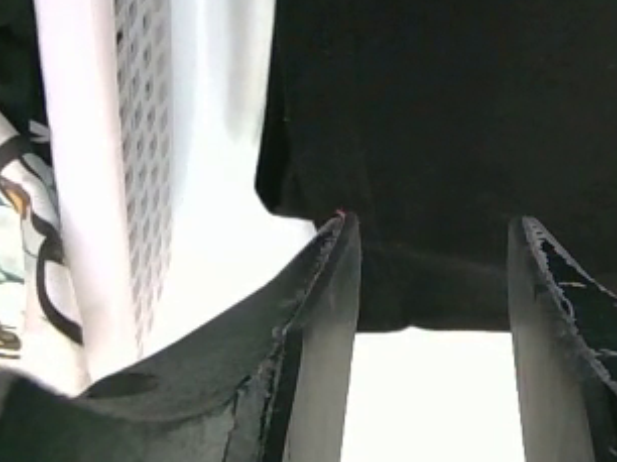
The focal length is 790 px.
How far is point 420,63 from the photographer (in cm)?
22.9

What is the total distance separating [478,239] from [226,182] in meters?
0.094

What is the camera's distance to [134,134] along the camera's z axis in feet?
0.719

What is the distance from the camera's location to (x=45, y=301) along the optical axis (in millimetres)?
167

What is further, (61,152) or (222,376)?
(61,152)

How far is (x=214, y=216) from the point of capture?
308 mm

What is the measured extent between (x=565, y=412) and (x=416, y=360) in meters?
0.239

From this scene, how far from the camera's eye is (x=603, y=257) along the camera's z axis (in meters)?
0.252

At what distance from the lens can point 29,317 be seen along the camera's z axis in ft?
0.564

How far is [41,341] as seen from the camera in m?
0.172

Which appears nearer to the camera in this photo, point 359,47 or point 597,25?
point 597,25

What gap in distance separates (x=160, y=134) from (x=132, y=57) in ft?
0.169

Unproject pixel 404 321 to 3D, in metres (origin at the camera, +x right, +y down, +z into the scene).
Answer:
(0.037, 0.035, 0.306)

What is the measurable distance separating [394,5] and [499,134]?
5.2 cm

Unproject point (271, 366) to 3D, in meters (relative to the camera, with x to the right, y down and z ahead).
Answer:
(-0.003, 0.014, 0.084)

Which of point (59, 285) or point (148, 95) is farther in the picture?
point (148, 95)

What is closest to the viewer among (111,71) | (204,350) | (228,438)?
(228,438)

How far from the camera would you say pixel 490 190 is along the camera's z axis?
9.86 inches

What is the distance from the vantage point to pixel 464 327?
0.984 ft

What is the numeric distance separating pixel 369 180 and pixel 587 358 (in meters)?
0.181

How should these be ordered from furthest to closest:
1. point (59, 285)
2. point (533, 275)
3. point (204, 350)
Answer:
1. point (59, 285)
2. point (533, 275)
3. point (204, 350)

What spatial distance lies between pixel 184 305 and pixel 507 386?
0.450 ft

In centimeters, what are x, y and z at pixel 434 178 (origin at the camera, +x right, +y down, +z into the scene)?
(4.1, -1.7, 25.3)
